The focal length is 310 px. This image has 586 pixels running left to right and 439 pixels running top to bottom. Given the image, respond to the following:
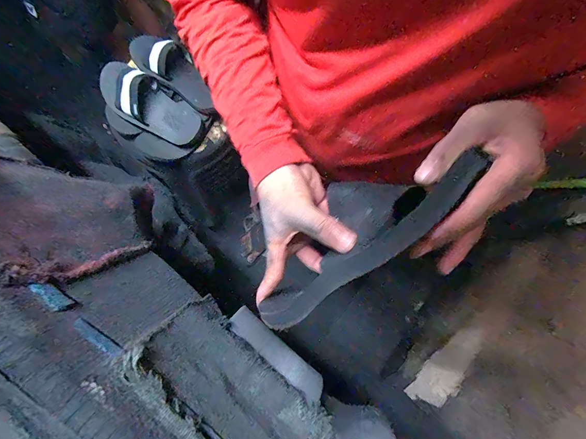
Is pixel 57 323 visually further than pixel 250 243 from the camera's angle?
No

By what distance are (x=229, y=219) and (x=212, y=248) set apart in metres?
0.083

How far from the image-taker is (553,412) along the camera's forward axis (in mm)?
586

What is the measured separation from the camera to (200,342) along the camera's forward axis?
23.9 cm

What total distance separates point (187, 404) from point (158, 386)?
0.074 feet

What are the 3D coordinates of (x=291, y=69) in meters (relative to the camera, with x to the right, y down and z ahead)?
(-0.002, -0.152, 0.308)

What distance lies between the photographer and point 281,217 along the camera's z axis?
28.7 cm

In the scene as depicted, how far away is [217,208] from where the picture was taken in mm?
752

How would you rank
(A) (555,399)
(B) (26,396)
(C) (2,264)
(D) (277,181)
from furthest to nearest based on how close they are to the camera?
(A) (555,399) > (D) (277,181) > (C) (2,264) > (B) (26,396)

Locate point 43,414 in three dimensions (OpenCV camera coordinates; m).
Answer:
(-0.121, 0.094, 0.145)

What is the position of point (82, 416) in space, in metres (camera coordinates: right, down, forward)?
(-0.105, 0.097, 0.150)

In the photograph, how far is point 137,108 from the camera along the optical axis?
2.028ft

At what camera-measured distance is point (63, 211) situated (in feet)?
0.801

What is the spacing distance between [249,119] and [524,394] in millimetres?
770

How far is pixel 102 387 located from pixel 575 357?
0.799 meters

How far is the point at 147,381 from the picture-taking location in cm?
18.0

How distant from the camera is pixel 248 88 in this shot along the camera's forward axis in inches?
12.05

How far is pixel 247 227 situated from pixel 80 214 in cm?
52.7

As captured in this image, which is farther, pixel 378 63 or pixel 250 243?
pixel 250 243

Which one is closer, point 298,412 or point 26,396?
point 26,396

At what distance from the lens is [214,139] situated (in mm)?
701

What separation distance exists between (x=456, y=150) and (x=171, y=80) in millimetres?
615

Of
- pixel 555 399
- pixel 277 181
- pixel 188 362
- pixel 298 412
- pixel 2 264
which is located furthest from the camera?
pixel 555 399
